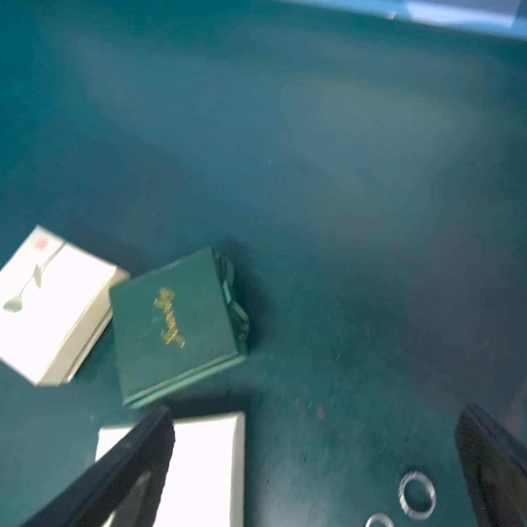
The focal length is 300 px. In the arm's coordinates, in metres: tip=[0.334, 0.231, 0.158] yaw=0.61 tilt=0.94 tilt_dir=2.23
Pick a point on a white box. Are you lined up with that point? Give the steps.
White box: at (39, 315)
Where the gripper would land if it went straight down: (326, 431)
Error right in the image ≈ -0.219 m
Error up in the image ≈ 0.071 m
Image right, in the arm's axes = (cos(yaw), sin(yaw)) = (cos(0.61), sin(0.61)) = (0.820, 0.573)
Image up, in the arm's axes = (-sin(yaw), cos(yaw)) = (-0.573, 0.820)
Move = error right * image right + error up * image up = -0.219 * (0.820, 0.573) + 0.071 * (-0.573, 0.820) = (-0.220, -0.067) m
Goal = tip + move = (0.334, 0.231) + (-0.220, -0.067) = (0.114, 0.164) m
Distance to move = sqrt((-0.220)^2 + (-0.067)^2) = 0.230 m
Lined up (within 0.02 m)? 0.230 >= 0.02, so no
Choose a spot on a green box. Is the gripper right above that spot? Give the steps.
Green box: at (180, 321)
Where the gripper would land if it went straight down: (326, 431)
Error right in the image ≈ -0.108 m
Error up in the image ≈ 0.068 m
Image right, in the arm's axes = (cos(yaw), sin(yaw)) = (cos(0.61), sin(0.61)) = (0.820, 0.573)
Image up, in the arm's axes = (-sin(yaw), cos(yaw)) = (-0.573, 0.820)
Move = error right * image right + error up * image up = -0.108 * (0.820, 0.573) + 0.068 * (-0.573, 0.820) = (-0.128, -0.006) m
Goal = tip + move = (0.334, 0.231) + (-0.128, -0.006) = (0.206, 0.225) m
Distance to move = sqrt((-0.128)^2 + (-0.006)^2) = 0.128 m
Lined up (within 0.02 m)? 0.128 >= 0.02, so no
